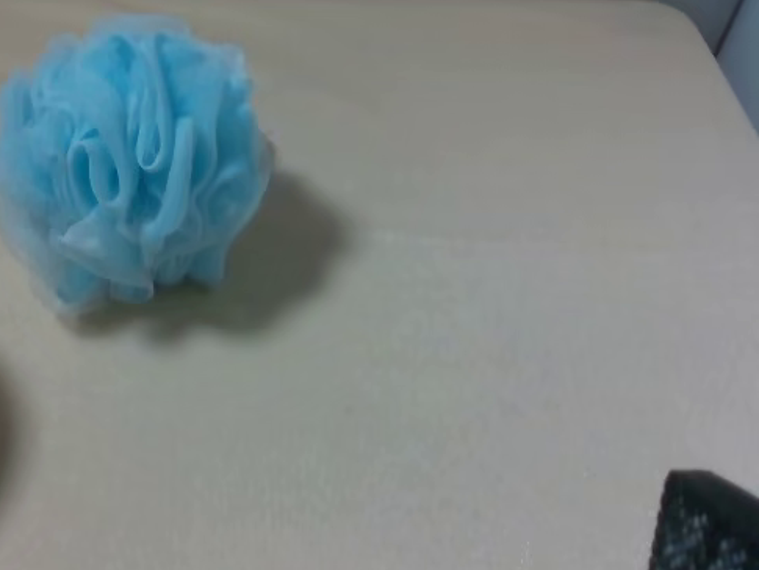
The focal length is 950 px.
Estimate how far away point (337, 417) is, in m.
0.450
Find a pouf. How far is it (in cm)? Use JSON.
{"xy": [135, 162], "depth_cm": 43.2}
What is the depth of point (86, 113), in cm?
43.0
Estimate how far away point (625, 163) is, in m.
0.576
